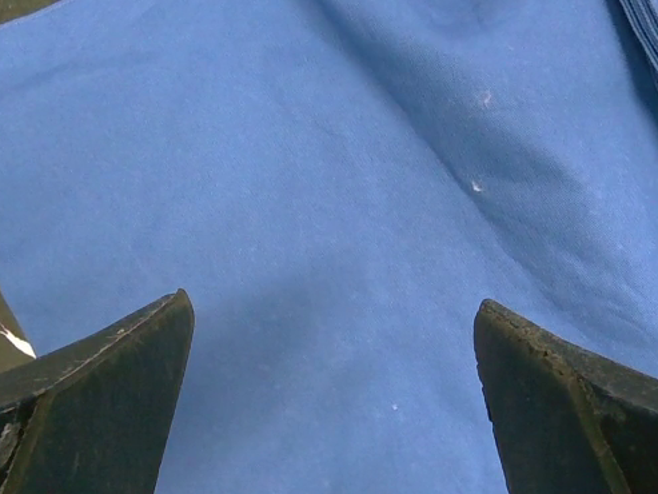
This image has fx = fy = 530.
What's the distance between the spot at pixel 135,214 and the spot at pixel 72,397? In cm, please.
16.0
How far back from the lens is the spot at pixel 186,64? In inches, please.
9.5
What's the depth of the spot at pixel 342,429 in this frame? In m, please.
0.236
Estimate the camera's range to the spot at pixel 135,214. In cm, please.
23.4
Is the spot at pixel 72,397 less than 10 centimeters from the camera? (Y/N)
Y
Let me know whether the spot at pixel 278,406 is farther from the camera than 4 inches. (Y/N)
Y
